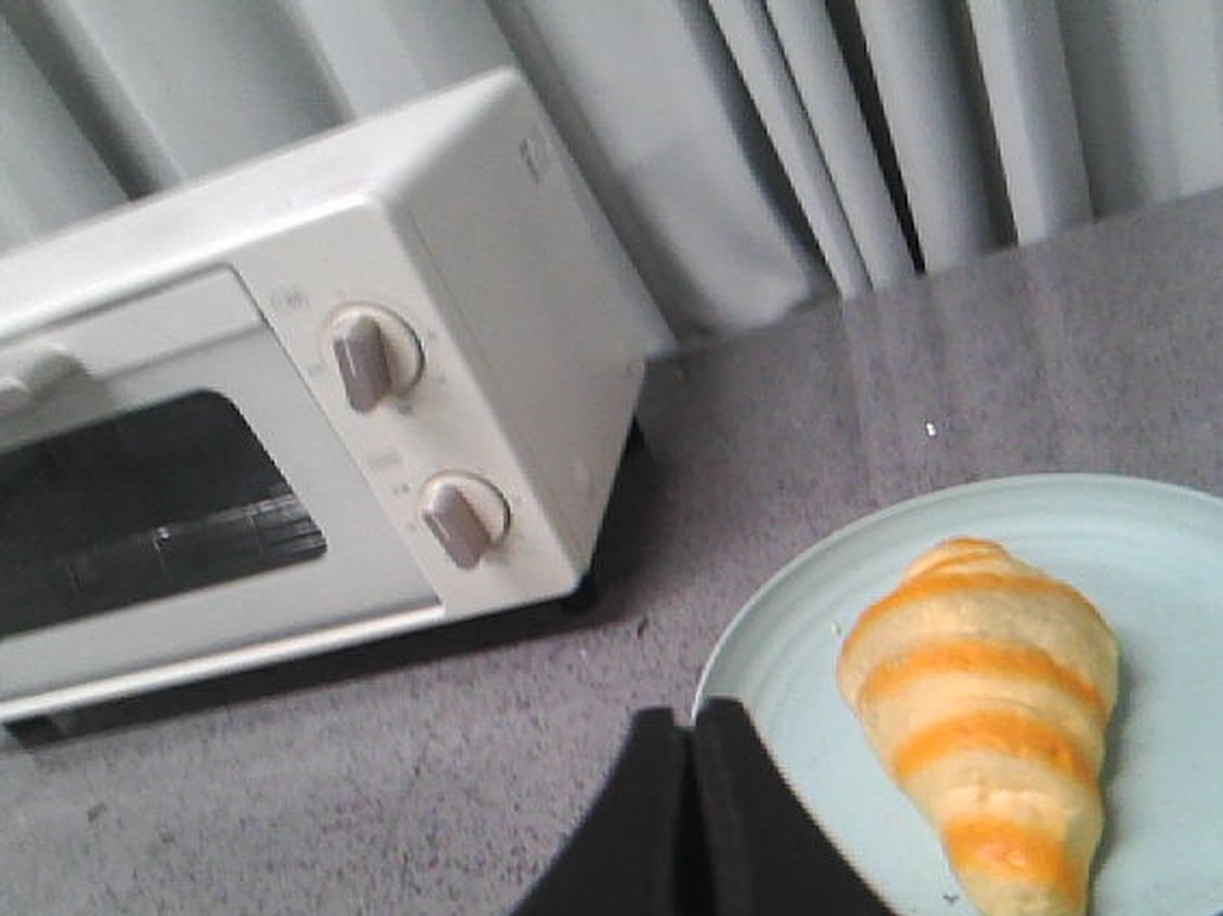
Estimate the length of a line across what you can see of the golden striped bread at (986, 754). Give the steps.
Real size: about 7.1 cm
Opposite edges: (915, 800), (1115, 672)
Apparent size = sqrt((1115 - 915)^2 + (800 - 672)^2) = 237 px
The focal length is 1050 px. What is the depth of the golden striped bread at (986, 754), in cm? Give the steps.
Distance = focal length * real size / apparent size = 1050 * 7.1 / 237 = 31.5 cm
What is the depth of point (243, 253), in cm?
38.0
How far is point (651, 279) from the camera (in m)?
0.723
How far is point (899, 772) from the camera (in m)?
0.311
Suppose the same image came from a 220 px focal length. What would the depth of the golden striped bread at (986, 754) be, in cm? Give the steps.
Distance = focal length * real size / apparent size = 220 * 7.1 / 237 = 6.6 cm
